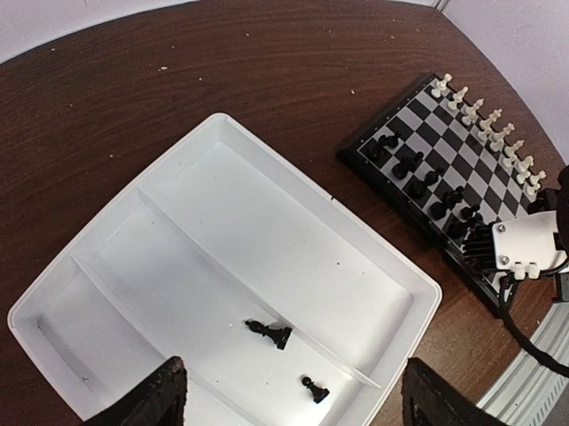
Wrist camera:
Give me the range from the camera to the surface at (192, 51). (Unit: meters) Answer: 0.346
Depth to the surface at (400, 367), please. (Unit: meters) Answer: 0.211
So how far is the surface at (490, 66) from the surface at (384, 384), in meters? Answer: 0.741
If I drew a straight line from the surface at (372, 382) to the surface at (400, 367), how long would it be, in meters? Answer: 0.026
